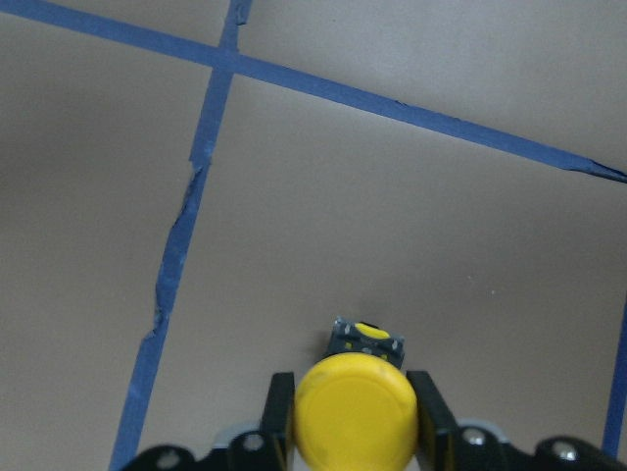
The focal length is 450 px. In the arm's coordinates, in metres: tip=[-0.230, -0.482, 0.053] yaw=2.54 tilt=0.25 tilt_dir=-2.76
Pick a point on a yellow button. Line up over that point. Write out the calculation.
Yellow button: pixel (356, 407)
Going straight down, the gripper lands at: (349, 403)
Gap right in the image ≈ -0.005 m
Gap up in the image ≈ 0.007 m
Image right, in the arm's axes = (cos(yaw), sin(yaw)) = (cos(2.54), sin(2.54)) = (-0.824, 0.566)
Image up, in the arm's axes = (-sin(yaw), cos(yaw)) = (-0.566, -0.824)
Move = gap right × image right + gap up × image up = -0.005 × (-0.824, 0.566) + 0.007 × (-0.566, -0.824) = (0.000, -0.009) m
Target = tip + move = (-0.230, -0.482) + (0.000, -0.009) = (-0.230, -0.491) m
Distance to move = √(0.000² + (-0.009)²) = 0.009 m
Lined up before moving (within 0.02 m)? 0.009 < 0.02, so yes
